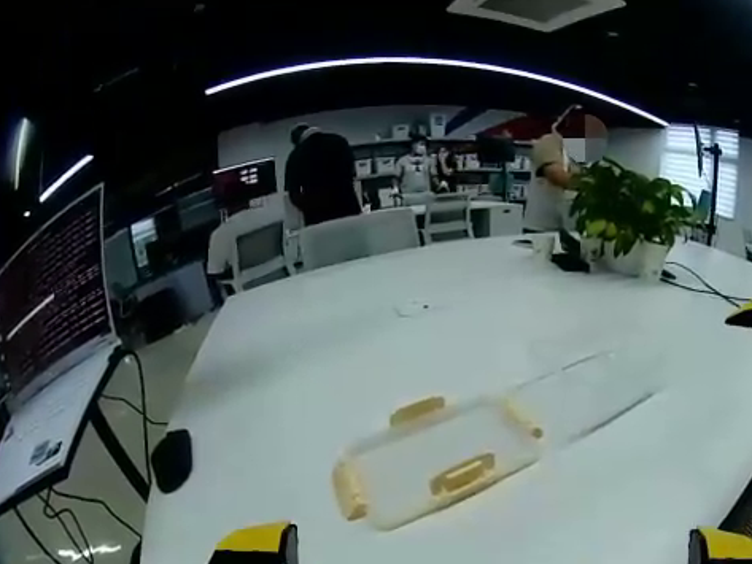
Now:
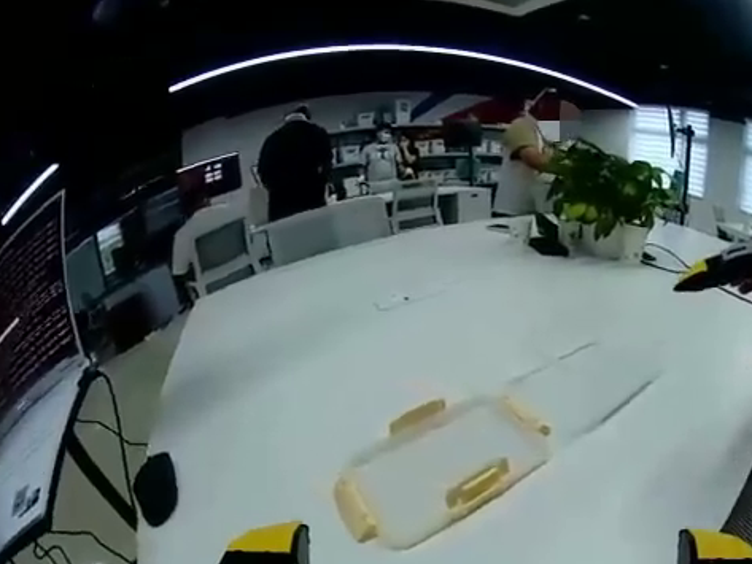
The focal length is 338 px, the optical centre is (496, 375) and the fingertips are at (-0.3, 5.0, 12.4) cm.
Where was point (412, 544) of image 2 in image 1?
[397, 525]
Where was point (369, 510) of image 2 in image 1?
[360, 491]
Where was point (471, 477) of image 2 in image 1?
[455, 467]
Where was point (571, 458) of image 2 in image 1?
[566, 459]
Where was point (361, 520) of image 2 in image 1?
[352, 499]
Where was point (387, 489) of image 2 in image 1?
[381, 475]
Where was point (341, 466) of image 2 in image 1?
[340, 452]
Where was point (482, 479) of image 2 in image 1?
[466, 470]
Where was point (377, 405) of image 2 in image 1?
[383, 401]
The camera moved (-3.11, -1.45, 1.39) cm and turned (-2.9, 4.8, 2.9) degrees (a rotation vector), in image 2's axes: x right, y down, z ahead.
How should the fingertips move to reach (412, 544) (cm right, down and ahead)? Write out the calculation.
Same point in image 1: (397, 525)
Lens distortion: noticeable, but triangulation still works here
Without the rotation = (397, 525) rotated by (2.9, -4.8, -2.9) degrees = (375, 514)
Disparity in x = 375 - 412 = -37 px
Pixels from centre = 375 - 496 = -121 px
Depth = (focal length * move right - pixels from centre * move ahead) / disparity = (338 * (-3.11) - (-121) * 1.39) / (-37) = (-1051.18 - (-168.19)) / (-37) = -882.99 / (-37) = 23.9 cm
Right of the camera ≈ -6.7 cm
Down from the camera ≈ 13.5 cm
Offset = (right, down, depth) - fingertips = (-6.7, 13.5, 23.9) - (-0.3, 5.0, 12.4) = (-6.4, 8.5, 11.5) cm
Between the fingers? no
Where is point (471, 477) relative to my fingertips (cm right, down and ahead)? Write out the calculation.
Same point in image 1: (455, 467)
Lens distortion: small
Without the rotation = (455, 467) rotated by (2.9, -4.8, -2.9) degrees = (431, 453)
Disparity in x = 431 - 471 = -40 px
Pixels from centre = 431 - 496 = -65 px
Depth = (focal length * move right - pixels from centre * move ahead) / disparity = (338 * (-3.11) - (-65) * 1.39) / (-40) = (-1051.18 - (-90.35)) / (-40) = -960.83 / (-40) = 24.0 cm
Right of the camera ≈ -1.9 cm
Down from the camera ≈ 7.5 cm
Offset = (right, down, depth) - fingertips = (-1.9, 7.5, 24.0) - (-0.3, 5.0, 12.4) = (-1.6, 2.5, 11.6) cm
Between the fingers? no
